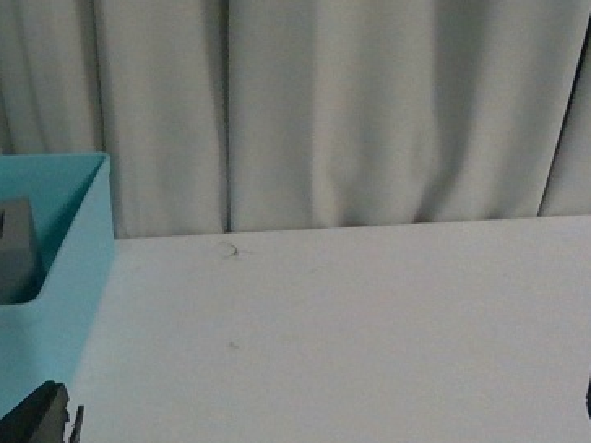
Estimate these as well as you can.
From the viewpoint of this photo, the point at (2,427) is 83 millimetres away.
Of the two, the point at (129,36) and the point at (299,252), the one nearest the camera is the point at (129,36).
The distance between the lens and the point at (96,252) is 531 millimetres.
